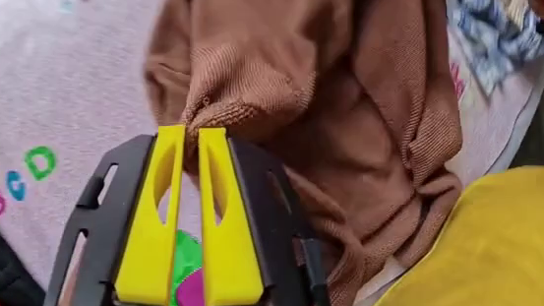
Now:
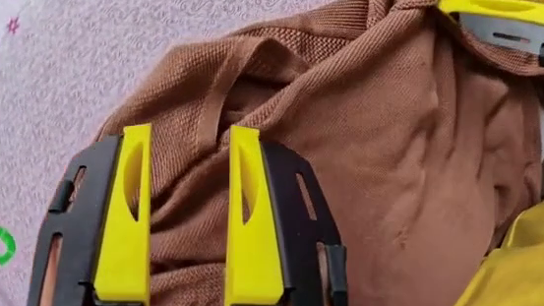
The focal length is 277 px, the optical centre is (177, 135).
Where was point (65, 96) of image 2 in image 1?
[121, 50]
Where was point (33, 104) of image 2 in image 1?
[94, 53]
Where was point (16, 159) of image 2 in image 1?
[71, 93]
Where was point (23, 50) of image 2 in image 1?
[89, 15]
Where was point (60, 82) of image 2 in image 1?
[118, 39]
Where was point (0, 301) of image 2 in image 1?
[21, 225]
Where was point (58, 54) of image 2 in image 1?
[119, 20]
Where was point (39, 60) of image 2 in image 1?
[104, 23]
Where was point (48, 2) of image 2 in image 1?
out of view
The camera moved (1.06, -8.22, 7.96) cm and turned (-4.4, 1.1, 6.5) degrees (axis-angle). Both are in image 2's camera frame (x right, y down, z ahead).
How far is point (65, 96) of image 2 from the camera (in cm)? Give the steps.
Match in image 1: (121, 50)
Lens distortion: too large to triangulate
Estimated depth ≈ 22.1 cm
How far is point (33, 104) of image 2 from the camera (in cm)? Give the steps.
Match in image 1: (94, 53)
Lens distortion: too large to triangulate
Estimated depth ≈ 22.6 cm
